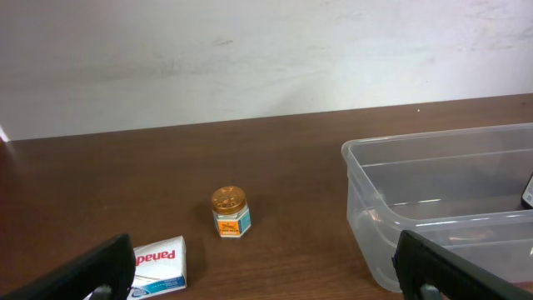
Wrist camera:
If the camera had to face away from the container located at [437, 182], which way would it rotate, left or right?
left
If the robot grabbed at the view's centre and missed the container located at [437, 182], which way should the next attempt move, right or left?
right
